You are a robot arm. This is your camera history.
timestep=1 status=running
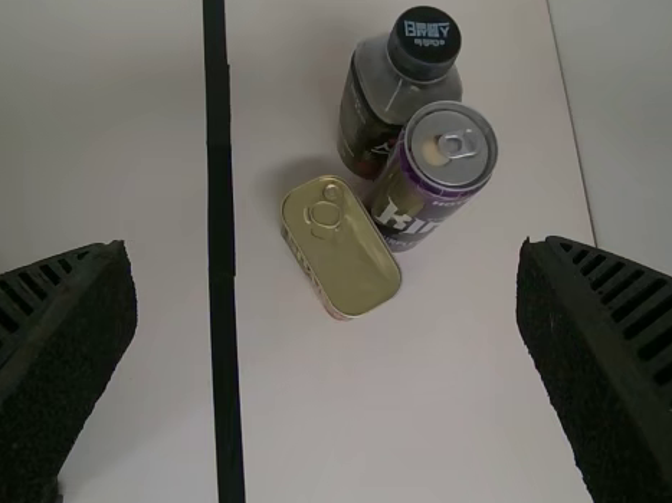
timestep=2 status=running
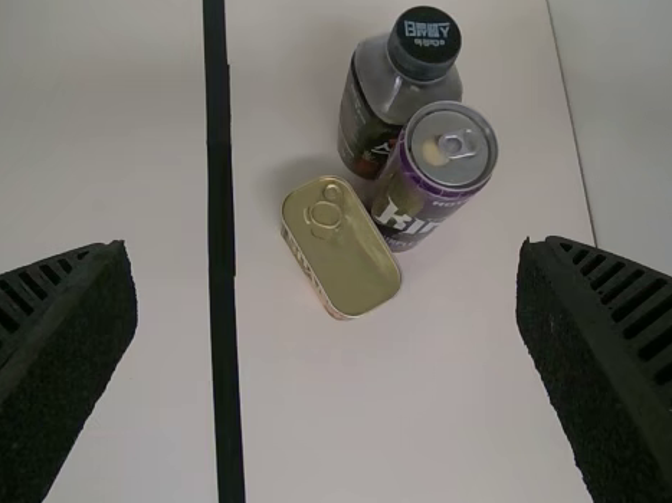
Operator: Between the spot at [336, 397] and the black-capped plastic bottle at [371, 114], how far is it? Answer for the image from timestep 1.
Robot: Roughly 0.207m.
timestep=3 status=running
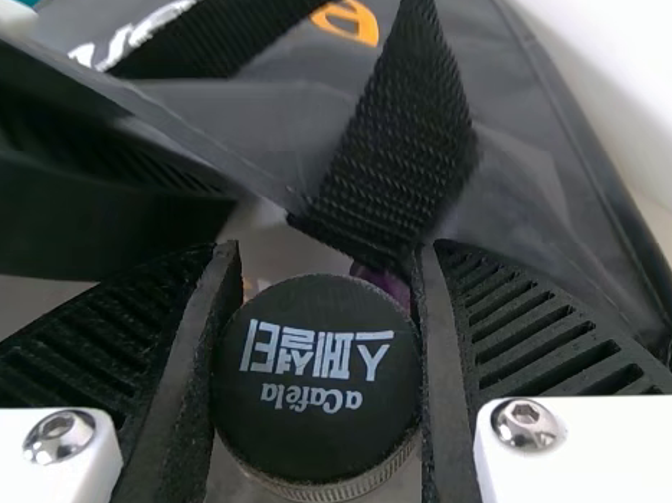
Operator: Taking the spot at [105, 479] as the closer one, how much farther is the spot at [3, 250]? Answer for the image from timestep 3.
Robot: Roughly 0.035m.
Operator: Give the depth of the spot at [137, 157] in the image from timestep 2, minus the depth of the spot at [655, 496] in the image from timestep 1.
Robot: 0.379m.
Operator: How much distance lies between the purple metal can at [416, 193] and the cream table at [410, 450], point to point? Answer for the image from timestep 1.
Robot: Roughly 0.204m.
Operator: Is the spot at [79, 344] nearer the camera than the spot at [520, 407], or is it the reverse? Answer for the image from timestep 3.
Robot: The spot at [520, 407].
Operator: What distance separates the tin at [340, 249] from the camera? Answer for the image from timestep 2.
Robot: Roughly 0.397m.
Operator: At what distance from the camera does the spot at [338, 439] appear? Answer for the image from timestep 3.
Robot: Roughly 0.091m.
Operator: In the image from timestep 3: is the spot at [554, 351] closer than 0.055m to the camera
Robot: No.
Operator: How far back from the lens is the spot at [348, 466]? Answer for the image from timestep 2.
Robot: Roughly 0.412m.
